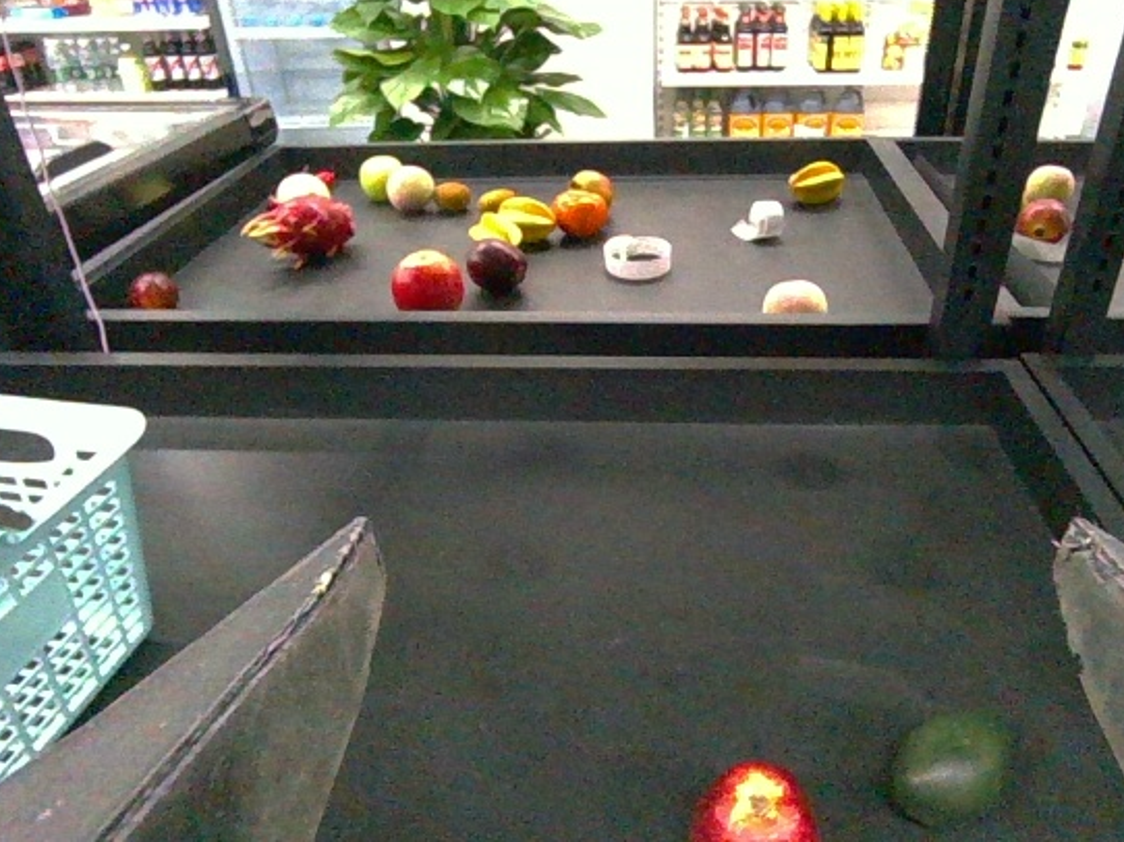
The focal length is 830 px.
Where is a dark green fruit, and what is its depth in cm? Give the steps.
Location: (950, 764)
Opposite edges: (890, 769), (1006, 769)
Span in the image = 1006 - 890 = 116 px
Physical span: about 6.8 cm
Depth = focal length * physical span / span in the image = 830 * 6.8 / 116 = 48.7 cm
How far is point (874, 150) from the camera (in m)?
1.516
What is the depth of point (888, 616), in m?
0.654
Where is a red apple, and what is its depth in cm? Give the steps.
Location: (751, 803)
Opposite edges: (701, 801), (805, 801)
Span in the image = 805 - 701 = 104 px
Physical span: about 5.8 cm
Depth = focal length * physical span / span in the image = 830 * 5.8 / 104 = 46.3 cm
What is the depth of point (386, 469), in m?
0.827
